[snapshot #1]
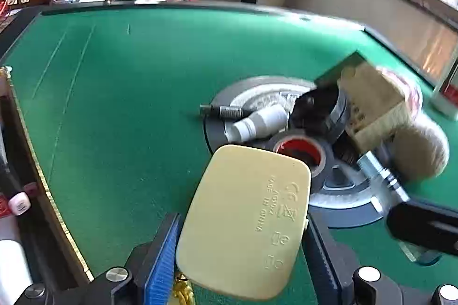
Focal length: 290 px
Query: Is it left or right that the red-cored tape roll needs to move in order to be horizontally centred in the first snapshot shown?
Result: Left.
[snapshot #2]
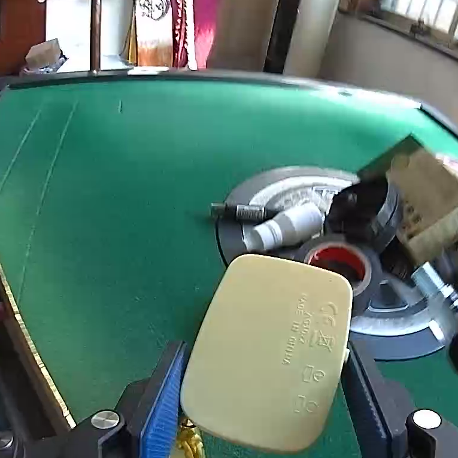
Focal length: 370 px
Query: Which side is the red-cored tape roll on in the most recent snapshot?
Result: Right.
